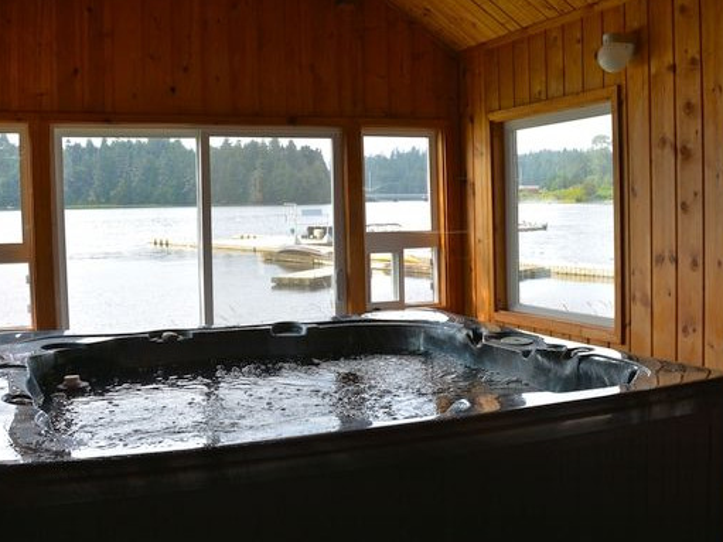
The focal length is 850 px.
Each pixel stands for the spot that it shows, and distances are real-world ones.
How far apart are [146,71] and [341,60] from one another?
3.37ft

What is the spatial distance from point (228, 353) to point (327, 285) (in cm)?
147

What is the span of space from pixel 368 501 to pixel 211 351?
1.69 metres

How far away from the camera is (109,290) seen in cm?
432

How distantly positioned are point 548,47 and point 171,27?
1.87 meters

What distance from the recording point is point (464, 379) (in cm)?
290

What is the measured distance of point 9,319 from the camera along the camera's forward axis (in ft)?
13.6

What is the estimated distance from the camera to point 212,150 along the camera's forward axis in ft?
14.5

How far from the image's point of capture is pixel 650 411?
76.0 inches

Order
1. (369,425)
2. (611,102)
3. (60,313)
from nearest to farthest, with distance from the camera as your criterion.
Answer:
(369,425), (611,102), (60,313)

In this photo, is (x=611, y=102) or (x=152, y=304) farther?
(x=152, y=304)

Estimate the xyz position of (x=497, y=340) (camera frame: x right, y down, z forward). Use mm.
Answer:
(475, 242, 2969)

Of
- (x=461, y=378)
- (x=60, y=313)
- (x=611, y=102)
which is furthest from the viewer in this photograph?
(x=60, y=313)

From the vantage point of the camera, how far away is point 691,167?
3.18m

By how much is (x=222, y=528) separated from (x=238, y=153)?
3.14 meters

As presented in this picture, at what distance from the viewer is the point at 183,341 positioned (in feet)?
10.5

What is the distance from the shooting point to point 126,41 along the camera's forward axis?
13.8 feet

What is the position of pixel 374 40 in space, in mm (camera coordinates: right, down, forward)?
(70, -1258, 4593)

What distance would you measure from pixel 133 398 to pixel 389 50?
2.63 meters

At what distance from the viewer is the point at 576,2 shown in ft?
12.0

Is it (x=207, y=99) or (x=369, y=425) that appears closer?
(x=369, y=425)

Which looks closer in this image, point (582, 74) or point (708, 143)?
point (708, 143)

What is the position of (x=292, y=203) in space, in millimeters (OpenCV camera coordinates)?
(-374, -368, 4588)
